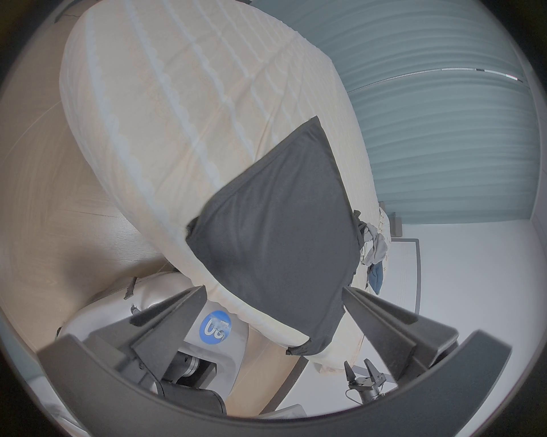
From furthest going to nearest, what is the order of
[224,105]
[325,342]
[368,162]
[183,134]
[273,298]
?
[368,162] → [325,342] → [273,298] → [224,105] → [183,134]

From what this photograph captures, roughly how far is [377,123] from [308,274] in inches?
64.02

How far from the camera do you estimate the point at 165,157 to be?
0.129 metres

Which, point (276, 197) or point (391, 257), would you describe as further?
point (391, 257)

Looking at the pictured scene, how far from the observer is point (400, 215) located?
160.2 centimetres

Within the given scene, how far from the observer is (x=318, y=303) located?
1.115ft

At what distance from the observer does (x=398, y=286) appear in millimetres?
1069

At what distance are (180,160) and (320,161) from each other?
321mm

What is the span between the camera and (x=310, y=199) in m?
0.315

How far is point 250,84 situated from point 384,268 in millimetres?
1502

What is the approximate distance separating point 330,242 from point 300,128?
302mm

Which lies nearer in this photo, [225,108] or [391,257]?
[225,108]

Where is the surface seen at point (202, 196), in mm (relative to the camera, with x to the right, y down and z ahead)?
(-81, -26, 161)

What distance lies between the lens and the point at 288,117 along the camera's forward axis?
282 mm

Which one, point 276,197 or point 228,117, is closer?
point 228,117

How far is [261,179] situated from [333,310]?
1.541 ft

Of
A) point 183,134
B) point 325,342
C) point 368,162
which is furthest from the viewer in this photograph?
point 368,162

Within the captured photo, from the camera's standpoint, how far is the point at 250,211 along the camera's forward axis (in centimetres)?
20.0

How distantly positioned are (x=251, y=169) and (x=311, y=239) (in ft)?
0.642

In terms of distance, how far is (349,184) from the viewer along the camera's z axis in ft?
1.866

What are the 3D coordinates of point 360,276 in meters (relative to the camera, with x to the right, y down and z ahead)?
(0.482, 0.319, 0.708)

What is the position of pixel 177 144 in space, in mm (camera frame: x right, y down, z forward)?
(-105, -82, 136)

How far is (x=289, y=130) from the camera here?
0.279 metres
